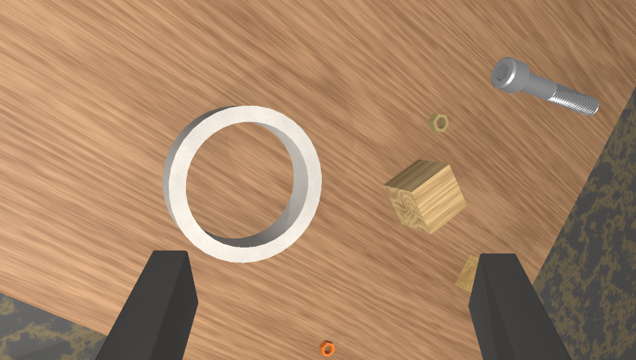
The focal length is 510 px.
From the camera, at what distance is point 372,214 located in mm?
374

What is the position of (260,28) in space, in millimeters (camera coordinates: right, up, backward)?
(-36, 95, -322)

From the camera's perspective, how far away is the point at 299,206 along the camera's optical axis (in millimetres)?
328

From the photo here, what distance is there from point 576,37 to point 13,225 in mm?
442

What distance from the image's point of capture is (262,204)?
337 mm

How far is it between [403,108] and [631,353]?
163.7cm

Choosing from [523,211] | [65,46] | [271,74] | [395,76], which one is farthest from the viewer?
[523,211]

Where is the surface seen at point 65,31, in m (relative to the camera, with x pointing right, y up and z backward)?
(-0.136, 0.080, -0.277)

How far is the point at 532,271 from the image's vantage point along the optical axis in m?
0.45

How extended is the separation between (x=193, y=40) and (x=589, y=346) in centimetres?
159.0

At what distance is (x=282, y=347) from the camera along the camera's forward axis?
0.36 meters

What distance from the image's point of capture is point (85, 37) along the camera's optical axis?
0.924 ft

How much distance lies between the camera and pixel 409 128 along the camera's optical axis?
37.9 cm

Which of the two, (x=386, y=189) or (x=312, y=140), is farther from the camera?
(x=386, y=189)

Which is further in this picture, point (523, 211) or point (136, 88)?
point (523, 211)

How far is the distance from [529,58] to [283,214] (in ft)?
0.80

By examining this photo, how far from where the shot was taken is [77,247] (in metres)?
0.29
